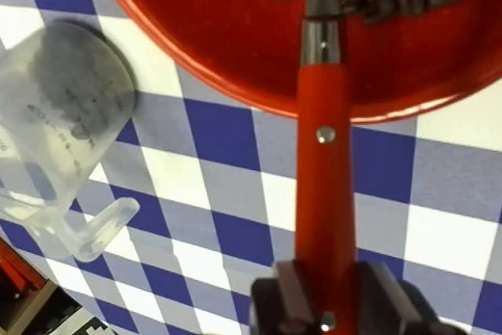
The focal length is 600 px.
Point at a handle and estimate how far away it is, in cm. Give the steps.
Location: (325, 222)
Edge pixels: (295, 220), (353, 217)
Size in pixels = √((353 - 295)² + (220 - 217)²) = 58 px
Physical size ≈ 1.6 cm
Depth = focal length · physical size / size in pixels = 600 · 1.6 / 58 = 16.6 cm
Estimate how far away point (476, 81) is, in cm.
17.2
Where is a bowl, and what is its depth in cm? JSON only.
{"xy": [426, 58], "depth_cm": 19.4}
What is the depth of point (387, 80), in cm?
20.2
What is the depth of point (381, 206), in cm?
30.9
